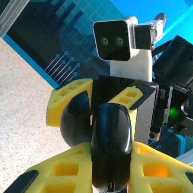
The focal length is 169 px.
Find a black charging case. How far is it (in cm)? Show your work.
Pixel: (111, 134)
Opposite edges: (91, 146), (132, 149)
Span in the image = √((132 − 91)² + (149 − 146)²) = 41 px
True span ≈ 1.8 cm
Depth = focal length × true span ÷ span in the image = 169 × 1.8 ÷ 41 = 7.4 cm
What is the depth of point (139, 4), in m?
0.637
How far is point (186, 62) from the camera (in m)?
0.210
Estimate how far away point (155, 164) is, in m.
0.069
